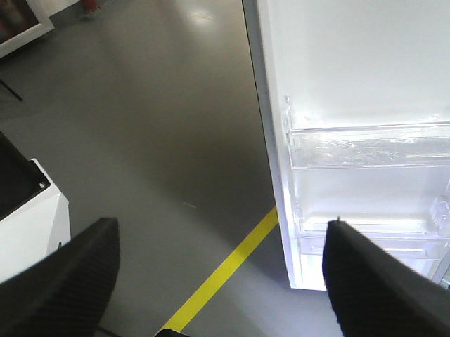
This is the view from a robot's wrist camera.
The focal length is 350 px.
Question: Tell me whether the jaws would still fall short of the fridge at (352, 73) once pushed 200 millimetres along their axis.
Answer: Yes.

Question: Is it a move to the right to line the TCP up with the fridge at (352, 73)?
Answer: Yes.

